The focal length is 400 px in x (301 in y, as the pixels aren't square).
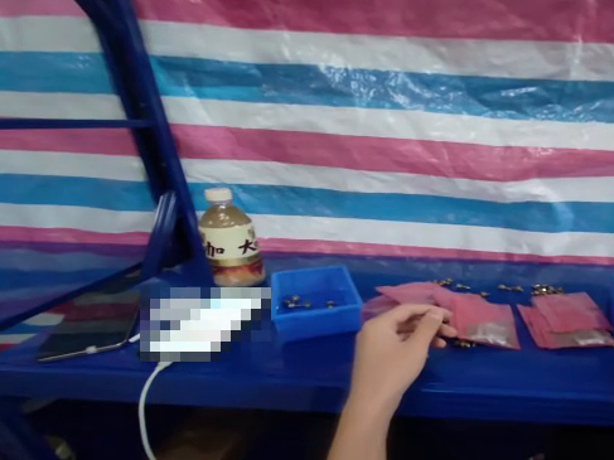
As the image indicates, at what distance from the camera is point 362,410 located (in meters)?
0.293

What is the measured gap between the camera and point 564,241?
611 millimetres

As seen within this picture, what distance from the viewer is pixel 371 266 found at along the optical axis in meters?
0.765

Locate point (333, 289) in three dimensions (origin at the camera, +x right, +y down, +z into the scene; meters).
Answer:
(0.037, 0.113, 0.579)

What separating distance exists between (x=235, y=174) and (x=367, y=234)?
0.267 meters

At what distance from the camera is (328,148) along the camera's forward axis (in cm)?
69.3

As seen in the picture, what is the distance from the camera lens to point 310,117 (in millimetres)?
685

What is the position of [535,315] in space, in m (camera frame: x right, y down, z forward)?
(0.276, 0.141, 0.430)

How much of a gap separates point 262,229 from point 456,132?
44.0cm

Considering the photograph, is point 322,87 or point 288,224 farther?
point 288,224

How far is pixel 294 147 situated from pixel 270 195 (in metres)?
0.126

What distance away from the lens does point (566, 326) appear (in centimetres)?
38.6

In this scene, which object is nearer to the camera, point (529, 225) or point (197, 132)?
point (529, 225)

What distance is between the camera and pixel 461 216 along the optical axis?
2.220 ft

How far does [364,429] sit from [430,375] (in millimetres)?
151

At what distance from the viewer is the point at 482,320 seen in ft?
1.368

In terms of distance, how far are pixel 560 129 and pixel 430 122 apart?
199mm

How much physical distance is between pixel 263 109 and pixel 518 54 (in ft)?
1.322

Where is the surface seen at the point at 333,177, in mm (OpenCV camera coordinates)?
(49, -119, 721)

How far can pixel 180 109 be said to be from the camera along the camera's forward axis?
2.528 feet
